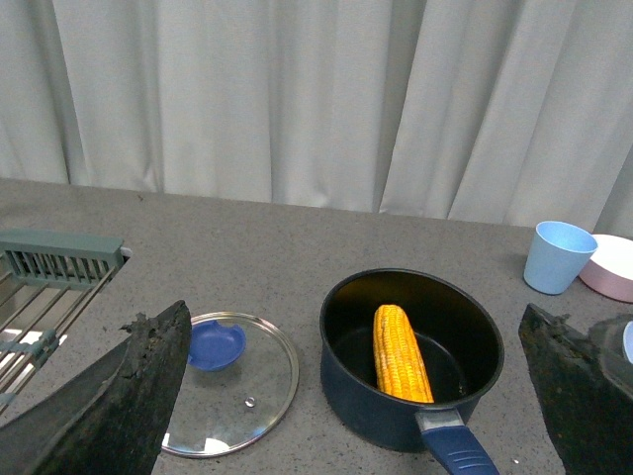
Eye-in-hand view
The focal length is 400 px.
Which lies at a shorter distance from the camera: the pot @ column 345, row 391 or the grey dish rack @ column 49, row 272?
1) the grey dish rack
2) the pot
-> 2
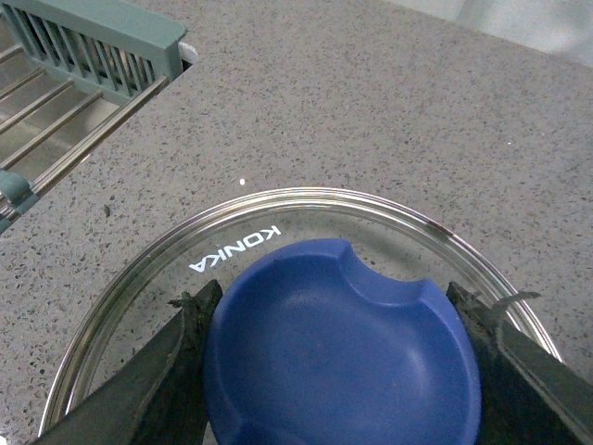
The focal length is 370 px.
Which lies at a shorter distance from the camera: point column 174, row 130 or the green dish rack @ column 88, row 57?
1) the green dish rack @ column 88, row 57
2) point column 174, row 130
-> 2
